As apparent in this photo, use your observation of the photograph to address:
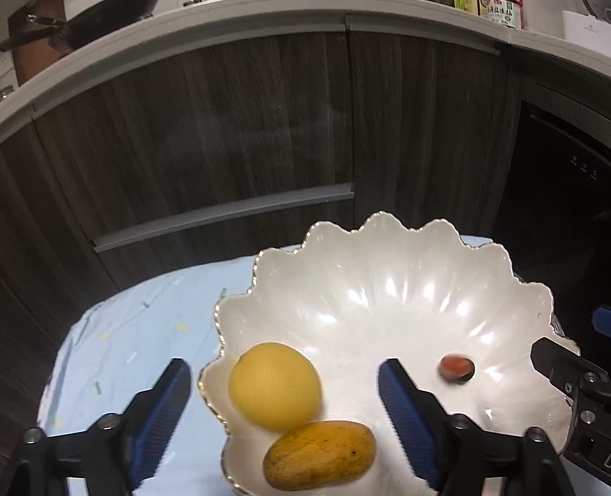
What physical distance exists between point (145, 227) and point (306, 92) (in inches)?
16.20

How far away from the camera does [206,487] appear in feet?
0.509

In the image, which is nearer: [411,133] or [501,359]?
[501,359]

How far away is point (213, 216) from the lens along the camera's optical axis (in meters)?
0.570

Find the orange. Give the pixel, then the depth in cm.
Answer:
(274, 386), 16.2 cm

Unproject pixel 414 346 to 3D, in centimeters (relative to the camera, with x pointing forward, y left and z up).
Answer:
(24.0, -9.8, -8.5)

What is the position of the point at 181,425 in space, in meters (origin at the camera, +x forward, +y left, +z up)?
(0.195, 0.102, -0.144)

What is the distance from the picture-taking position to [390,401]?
0.094m

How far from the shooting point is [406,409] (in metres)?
0.080

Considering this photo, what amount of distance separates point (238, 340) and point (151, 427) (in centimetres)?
14.8

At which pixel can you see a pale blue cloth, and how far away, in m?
(134, 333), 0.270 m

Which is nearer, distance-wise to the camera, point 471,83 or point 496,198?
point 471,83

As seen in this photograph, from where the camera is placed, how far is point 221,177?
20.88 inches

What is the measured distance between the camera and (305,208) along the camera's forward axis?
1.988ft

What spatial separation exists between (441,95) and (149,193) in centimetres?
60.9

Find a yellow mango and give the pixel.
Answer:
(320,454)

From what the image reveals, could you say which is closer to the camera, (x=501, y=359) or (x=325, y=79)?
(x=501, y=359)

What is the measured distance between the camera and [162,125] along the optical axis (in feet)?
1.441

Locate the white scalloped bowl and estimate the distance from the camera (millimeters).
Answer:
(388,265), 281 millimeters

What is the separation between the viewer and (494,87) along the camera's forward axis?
1.599 ft

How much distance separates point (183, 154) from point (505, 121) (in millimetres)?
701
